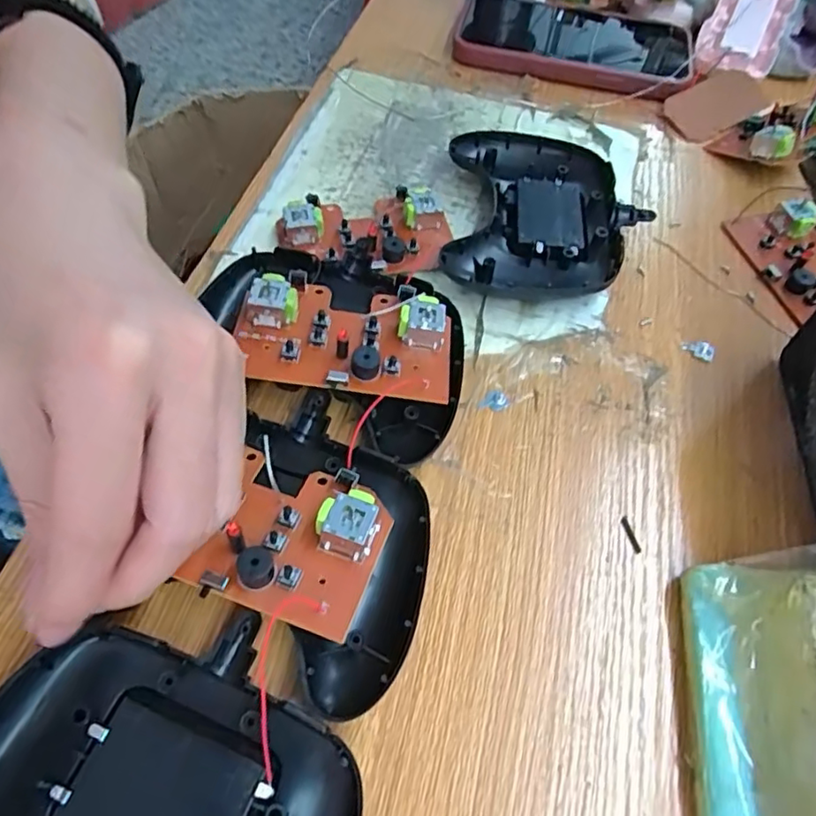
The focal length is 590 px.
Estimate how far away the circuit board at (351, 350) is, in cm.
25.3
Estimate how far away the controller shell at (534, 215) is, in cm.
32.5
